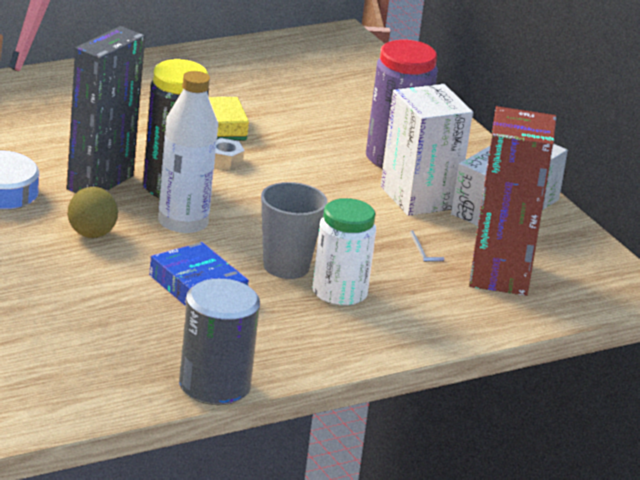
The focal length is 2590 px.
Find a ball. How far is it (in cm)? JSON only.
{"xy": [92, 212], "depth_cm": 284.6}
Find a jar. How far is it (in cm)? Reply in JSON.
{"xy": [344, 252], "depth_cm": 277.1}
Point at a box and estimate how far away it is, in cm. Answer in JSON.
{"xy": [105, 110], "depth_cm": 291.2}
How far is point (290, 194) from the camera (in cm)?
286.2
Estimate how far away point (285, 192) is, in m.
2.860
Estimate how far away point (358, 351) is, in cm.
273.5
